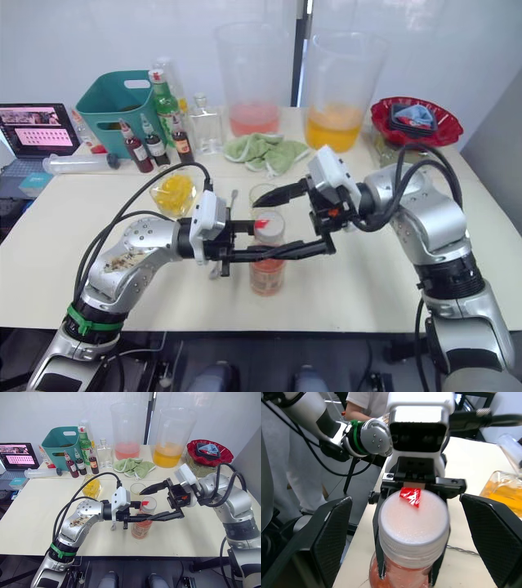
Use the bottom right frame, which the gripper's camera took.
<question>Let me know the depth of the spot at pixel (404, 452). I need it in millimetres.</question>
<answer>128 mm.</answer>
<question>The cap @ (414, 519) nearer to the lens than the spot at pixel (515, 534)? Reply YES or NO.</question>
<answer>NO.</answer>
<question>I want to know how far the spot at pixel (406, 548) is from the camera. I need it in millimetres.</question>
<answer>72 mm.</answer>
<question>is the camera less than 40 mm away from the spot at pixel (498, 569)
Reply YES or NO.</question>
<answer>NO.</answer>
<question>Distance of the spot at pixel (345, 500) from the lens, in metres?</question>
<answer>0.090 m.</answer>
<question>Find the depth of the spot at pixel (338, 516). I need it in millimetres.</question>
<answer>79 mm.</answer>
